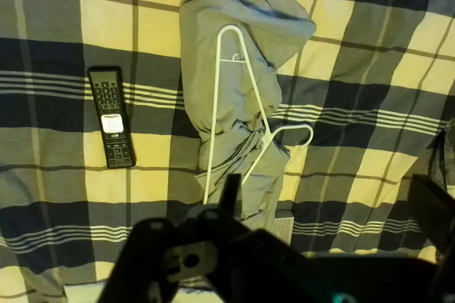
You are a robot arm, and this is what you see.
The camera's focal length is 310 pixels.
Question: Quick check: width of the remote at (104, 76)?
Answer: 0.048 m

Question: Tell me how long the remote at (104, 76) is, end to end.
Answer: 0.190 m

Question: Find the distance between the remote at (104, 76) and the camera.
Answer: 0.528 m

